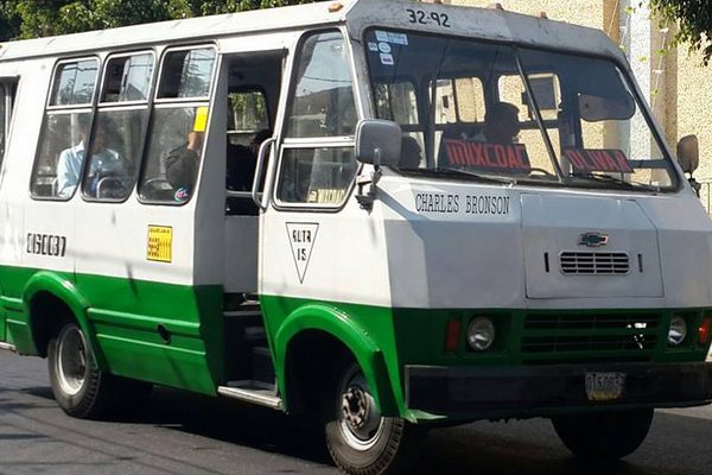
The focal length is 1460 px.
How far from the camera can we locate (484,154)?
824 centimetres

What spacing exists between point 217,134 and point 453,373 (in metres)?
2.52

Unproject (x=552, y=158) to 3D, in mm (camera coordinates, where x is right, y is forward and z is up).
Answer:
(1138, 8469, 457)

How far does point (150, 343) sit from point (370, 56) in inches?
106

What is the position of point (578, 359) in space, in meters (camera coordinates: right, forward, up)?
(1.22, 8.02, -0.67)

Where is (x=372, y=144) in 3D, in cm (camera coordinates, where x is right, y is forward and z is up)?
(8, 755, 48)

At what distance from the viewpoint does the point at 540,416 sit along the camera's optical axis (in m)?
7.84

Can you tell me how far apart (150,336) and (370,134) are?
2794 mm

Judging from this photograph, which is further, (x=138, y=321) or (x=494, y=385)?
(x=138, y=321)

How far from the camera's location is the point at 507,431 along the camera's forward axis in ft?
33.7

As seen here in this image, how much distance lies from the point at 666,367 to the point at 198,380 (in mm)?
2932

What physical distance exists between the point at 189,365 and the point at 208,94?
5.63ft

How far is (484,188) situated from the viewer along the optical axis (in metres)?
7.87

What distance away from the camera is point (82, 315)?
10227 millimetres

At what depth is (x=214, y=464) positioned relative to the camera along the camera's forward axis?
883cm

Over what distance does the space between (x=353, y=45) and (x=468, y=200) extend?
112cm

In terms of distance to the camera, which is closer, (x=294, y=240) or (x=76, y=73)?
(x=294, y=240)

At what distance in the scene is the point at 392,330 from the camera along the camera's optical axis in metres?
7.57

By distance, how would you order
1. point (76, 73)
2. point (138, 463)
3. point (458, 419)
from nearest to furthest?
point (458, 419) < point (138, 463) < point (76, 73)

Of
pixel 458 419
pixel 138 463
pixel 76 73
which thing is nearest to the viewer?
pixel 458 419

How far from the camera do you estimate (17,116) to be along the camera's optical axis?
444 inches

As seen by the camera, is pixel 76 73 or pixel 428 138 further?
pixel 76 73

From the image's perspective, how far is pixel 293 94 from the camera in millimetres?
8555
